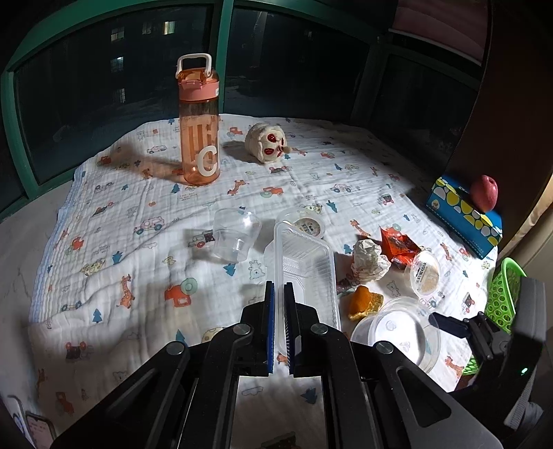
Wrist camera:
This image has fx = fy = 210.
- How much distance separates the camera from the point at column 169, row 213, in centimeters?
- around 31.4 centimeters
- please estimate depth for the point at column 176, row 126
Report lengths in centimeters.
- around 45.2 centimeters
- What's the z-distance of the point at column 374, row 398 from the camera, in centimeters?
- around 5.1 centimeters
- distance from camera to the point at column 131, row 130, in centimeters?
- around 41.6 centimeters
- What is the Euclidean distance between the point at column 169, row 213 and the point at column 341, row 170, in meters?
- around 0.396 meters
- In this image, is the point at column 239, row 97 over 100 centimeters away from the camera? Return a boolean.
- false
